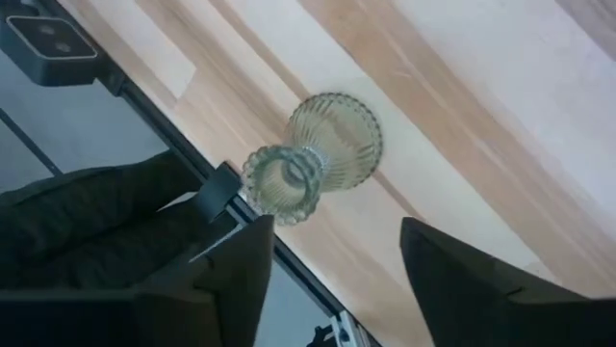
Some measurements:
| range to point x=591, y=110 | 0.16 m. |
| closer: point x=134, y=141 or point x=137, y=104 | Point x=137, y=104. |
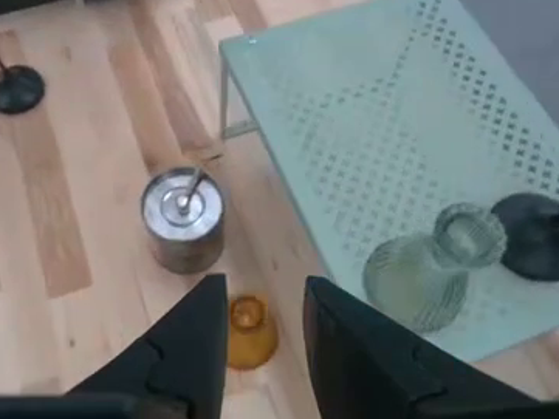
| range to the amber holder at x=250, y=333 | 0.41 m. |
| closer: point x=109, y=105 or point x=93, y=316 | Point x=93, y=316. |
